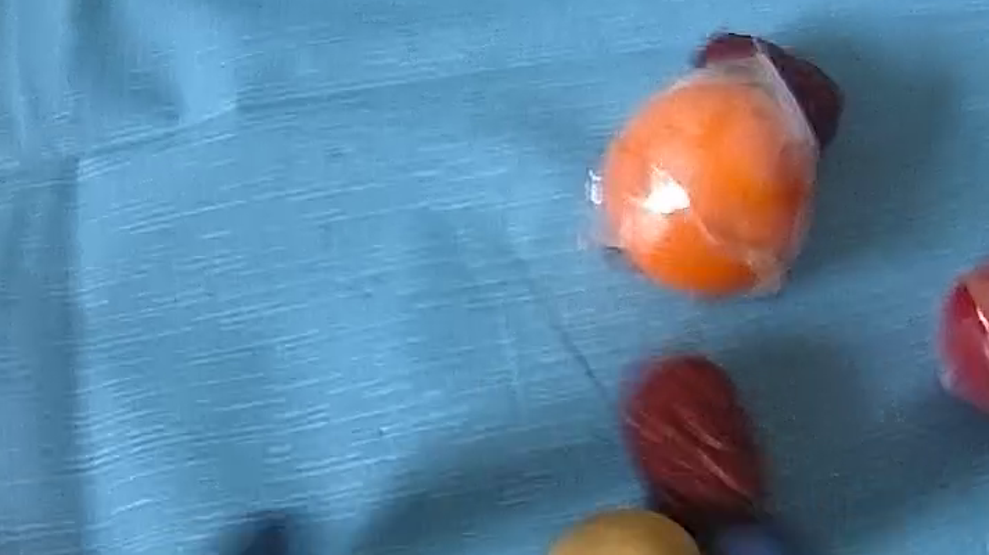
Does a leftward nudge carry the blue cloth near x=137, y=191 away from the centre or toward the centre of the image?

Away from the centre

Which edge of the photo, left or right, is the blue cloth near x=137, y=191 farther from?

Right

